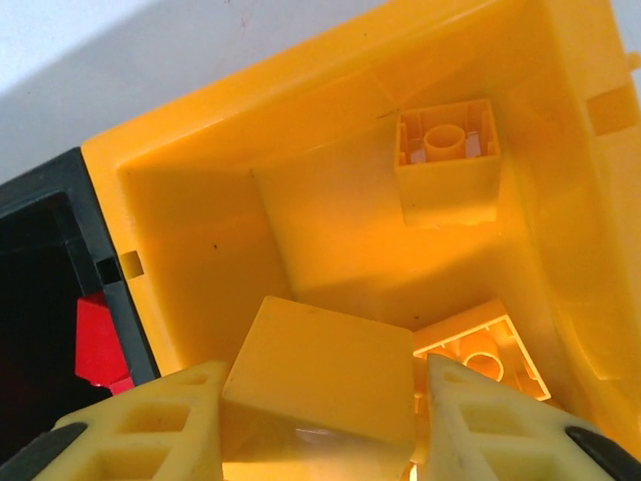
* **the colour-matched yellow bin at (191,229) range from camera:** 4.9 inches
* **the point at (380,298) depth value:** 6.4 inches
* **depth of the point at (208,110):** 3.7 inches
* **est. distance the colour-matched yellow bin at (191,229) to the point at (333,97):** 2.3 inches
